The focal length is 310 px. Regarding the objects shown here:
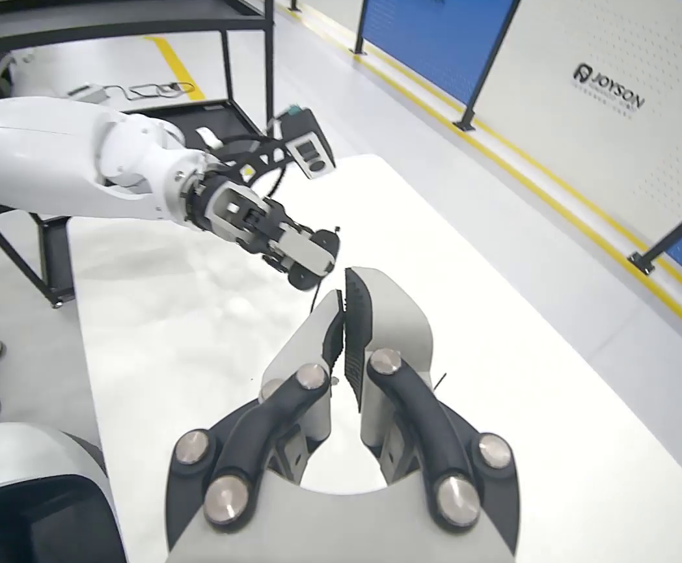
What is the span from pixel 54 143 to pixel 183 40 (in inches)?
74.98

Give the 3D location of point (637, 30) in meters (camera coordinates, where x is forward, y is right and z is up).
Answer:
(0.902, 1.036, 0.872)

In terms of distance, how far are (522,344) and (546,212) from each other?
113.1 centimetres

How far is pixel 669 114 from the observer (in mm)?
946

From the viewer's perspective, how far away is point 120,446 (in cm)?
30.5

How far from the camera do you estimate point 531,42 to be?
115.5cm

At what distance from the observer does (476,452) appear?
67mm

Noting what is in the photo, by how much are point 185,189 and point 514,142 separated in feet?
5.14

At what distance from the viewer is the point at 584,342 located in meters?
0.97

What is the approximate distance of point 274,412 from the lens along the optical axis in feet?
0.25

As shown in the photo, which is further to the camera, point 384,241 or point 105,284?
point 384,241

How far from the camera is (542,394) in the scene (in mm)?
414

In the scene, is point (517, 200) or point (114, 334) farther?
point (517, 200)

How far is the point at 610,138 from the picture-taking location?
1117 millimetres

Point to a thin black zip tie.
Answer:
(317, 298)

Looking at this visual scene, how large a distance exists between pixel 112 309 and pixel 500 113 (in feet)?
5.38

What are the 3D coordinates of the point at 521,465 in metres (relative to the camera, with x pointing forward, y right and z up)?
(0.362, 0.209, -0.212)
